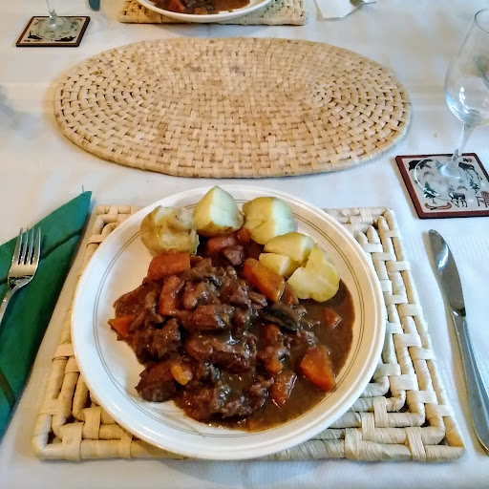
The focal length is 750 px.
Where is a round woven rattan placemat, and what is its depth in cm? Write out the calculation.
Location: (232, 107)
Edges: (54, 101), (410, 110)
Apparent size = √((410 − 54)² + (110 − 101)²) = 356 px
Real size ≈ 44.9 cm
Distance from the camera = focal length × real size / apparent size = 750 × 44.9 / 356 = 94.6 cm
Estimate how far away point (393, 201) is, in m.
0.842
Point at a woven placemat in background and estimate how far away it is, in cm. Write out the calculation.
Location: (357, 435)
Edges: (40, 408), (434, 362)
Apparent size = √((434 − 40)² + (408 − 362)²) = 397 px
Real size ≈ 33.7 cm
Distance from the camera = focal length × real size / apparent size = 750 × 33.7 / 397 = 63.7 cm
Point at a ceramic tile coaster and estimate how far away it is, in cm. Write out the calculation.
Location: (52, 38)
Edges: (18, 38), (86, 28)
Apparent size = √((86 − 18)² + (38 − 28)²) = 69 px
Real size ≈ 10.0 cm
Distance from the camera = focal length × real size / apparent size = 750 × 10.0 / 69 = 108.7 cm
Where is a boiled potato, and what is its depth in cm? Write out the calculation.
Location: (169, 230)
Edges: (140, 228), (196, 233)
Apparent size = √((196 − 140)² + (233 − 228)²) = 56 px
Real size ≈ 5.2 cm
Distance from the camera = focal length × real size / apparent size = 750 × 5.2 / 56 = 69.6 cm
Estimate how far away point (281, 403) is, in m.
0.622
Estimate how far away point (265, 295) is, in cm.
68.0
